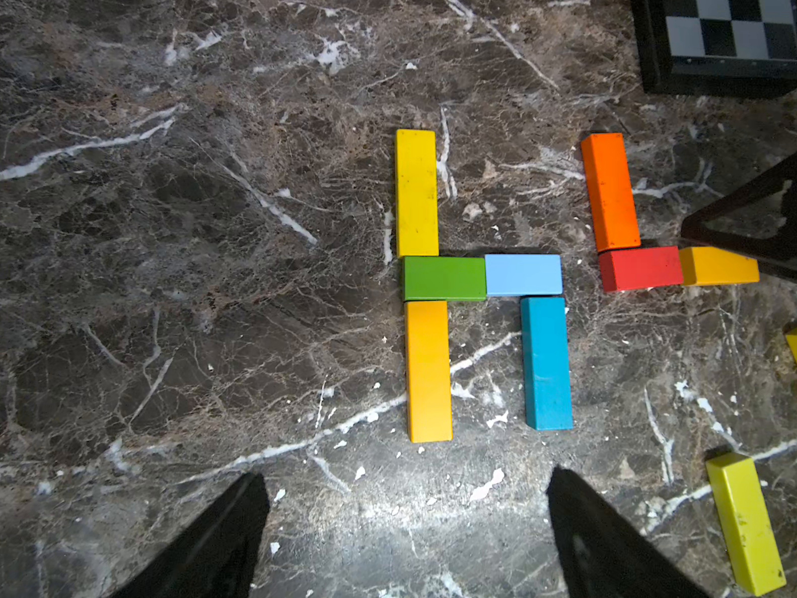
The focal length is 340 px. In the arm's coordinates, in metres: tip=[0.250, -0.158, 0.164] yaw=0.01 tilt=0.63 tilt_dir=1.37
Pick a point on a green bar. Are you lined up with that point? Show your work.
Green bar: pixel (439, 278)
Spot straight below the gripper: (371, 401)
Error right in the picture ≈ 0.047 m
Error up in the picture ≈ 0.082 m
Picture right, in the arm's axes = (cos(yaw), sin(yaw)) = (cos(0.01), sin(0.01)) = (1.000, 0.010)
Picture up, in the arm's axes = (-sin(yaw), cos(yaw)) = (-0.010, 1.000)
Move = error right * picture right + error up * picture up = 0.047 * (1.000, 0.010) + 0.082 * (-0.010, 1.000) = (0.046, 0.082) m
Target = tip + move = (0.250, -0.158) + (0.046, 0.082) = (0.296, -0.076) m
Distance to move = sqrt(0.046^2 + 0.082^2) = 0.094 m
Lined up (within 0.02 m)? 0.094 >= 0.02, so no
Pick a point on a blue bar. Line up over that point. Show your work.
Blue bar: pixel (543, 311)
Spot straight below the gripper: (371, 401)
Error right in the picture ≈ 0.126 m
Error up in the picture ≈ 0.060 m
Picture right, in the arm's axes = (cos(yaw), sin(yaw)) = (cos(0.01), sin(0.01)) = (1.000, 0.010)
Picture up, in the arm's axes = (-sin(yaw), cos(yaw)) = (-0.010, 1.000)
Move = error right * picture right + error up * picture up = 0.126 * (1.000, 0.010) + 0.060 * (-0.010, 1.000) = (0.125, 0.061) m
Target = tip + move = (0.250, -0.158) + (0.125, 0.061) = (0.375, -0.097) m
Distance to move = sqrt(0.125^2 + 0.061^2) = 0.139 m
Lined up to begin with (within 0.02 m)? 0.139 >= 0.02, so no
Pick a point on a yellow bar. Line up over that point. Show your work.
Yellow bar: pixel (744, 519)
Spot straight below the gripper: (371, 401)
Error right in the picture ≈ 0.280 m
Error up in the picture ≈ -0.087 m
Picture right, in the arm's axes = (cos(yaw), sin(yaw)) = (cos(0.01), sin(0.01)) = (1.000, 0.010)
Picture up, in the arm's axes = (-sin(yaw), cos(yaw)) = (-0.010, 1.000)
Move = error right * picture right + error up * picture up = 0.280 * (1.000, 0.010) + (-0.087) * (-0.010, 1.000) = (0.281, -0.084) m
Target = tip + move = (0.250, -0.158) + (0.281, -0.084) = (0.531, -0.242) m
Distance to move = sqrt(0.281^2 + (-0.084)^2) = 0.293 m
Lined up to begin with (within 0.02 m)? 0.293 >= 0.02, so no
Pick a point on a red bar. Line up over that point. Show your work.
Red bar: pixel (640, 267)
Spot straight below the gripper: (371, 401)
Error right in the picture ≈ 0.210 m
Error up in the picture ≈ 0.093 m
Picture right, in the arm's axes = (cos(yaw), sin(yaw)) = (cos(0.01), sin(0.01)) = (1.000, 0.010)
Picture up, in the arm's axes = (-sin(yaw), cos(yaw)) = (-0.010, 1.000)
Move = error right * picture right + error up * picture up = 0.210 * (1.000, 0.010) + 0.093 * (-0.010, 1.000) = (0.209, 0.095) m
Target = tip + move = (0.250, -0.158) + (0.209, 0.095) = (0.459, -0.063) m
Distance to move = sqrt(0.209^2 + 0.095^2) = 0.230 m
Lined up to begin with (within 0.02 m)? 0.230 >= 0.02, so no
